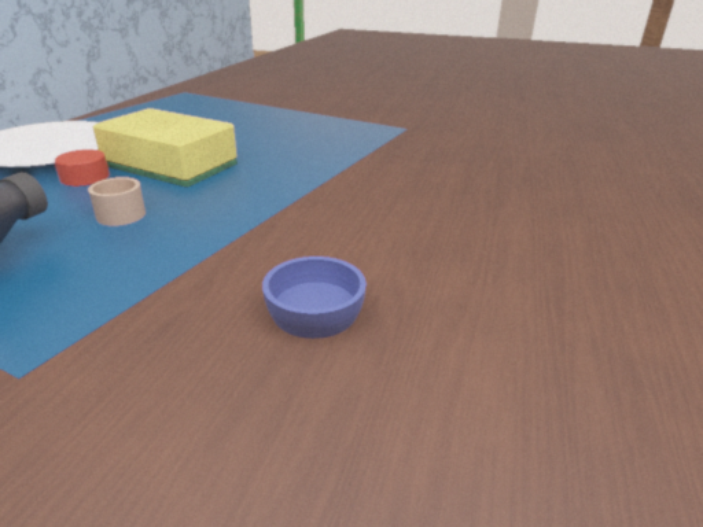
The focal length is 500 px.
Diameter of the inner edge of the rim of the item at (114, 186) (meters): 0.031 m
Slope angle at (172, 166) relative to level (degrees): 90°
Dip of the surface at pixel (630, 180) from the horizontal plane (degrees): 0°
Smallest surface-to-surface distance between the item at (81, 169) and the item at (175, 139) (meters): 0.008 m
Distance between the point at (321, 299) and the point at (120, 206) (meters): 0.186 m
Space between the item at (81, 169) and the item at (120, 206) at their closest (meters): 0.060 m
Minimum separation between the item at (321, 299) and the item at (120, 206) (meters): 0.155 m
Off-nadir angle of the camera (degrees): 59°
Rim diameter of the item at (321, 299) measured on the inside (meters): 0.052 m
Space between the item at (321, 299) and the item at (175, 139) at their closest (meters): 0.190 m
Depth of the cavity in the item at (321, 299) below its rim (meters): 0.015 m
